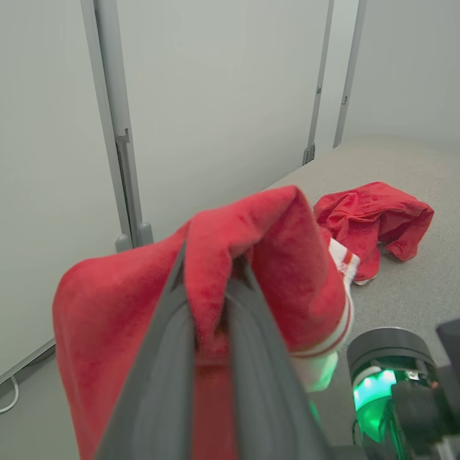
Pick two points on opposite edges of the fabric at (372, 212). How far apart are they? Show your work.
Physical size ~ 12.5 cm
Edge pixels: (359, 187), (396, 257)
Apparent size = sqrt((396 - 359)**2 + (257 - 187)**2) = 79 px
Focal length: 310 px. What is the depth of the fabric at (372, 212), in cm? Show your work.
Distance from the camera = focal length * physical size / apparent size = 310 * 12.5 / 79 = 49.1 cm
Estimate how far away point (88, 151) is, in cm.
65.8
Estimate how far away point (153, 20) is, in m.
0.678
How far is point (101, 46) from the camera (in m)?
0.620
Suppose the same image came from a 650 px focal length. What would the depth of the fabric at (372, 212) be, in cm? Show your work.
Distance from the camera = focal length * physical size / apparent size = 650 * 12.5 / 79 = 102.8 cm
